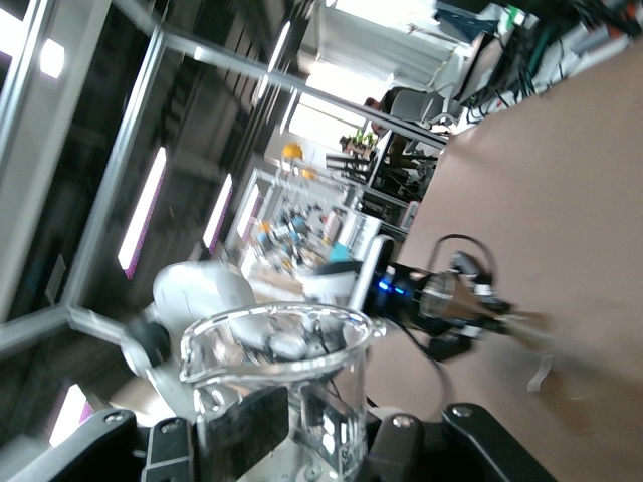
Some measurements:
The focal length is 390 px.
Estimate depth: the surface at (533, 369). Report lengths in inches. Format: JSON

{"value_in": 21}

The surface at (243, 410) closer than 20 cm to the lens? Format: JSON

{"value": true}

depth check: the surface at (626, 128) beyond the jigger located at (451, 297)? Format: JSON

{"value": true}

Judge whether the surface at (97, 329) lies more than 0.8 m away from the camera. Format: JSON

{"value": true}

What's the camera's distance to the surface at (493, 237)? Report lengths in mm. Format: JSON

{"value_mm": 799}

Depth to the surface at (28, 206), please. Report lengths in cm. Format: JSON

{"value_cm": 246}

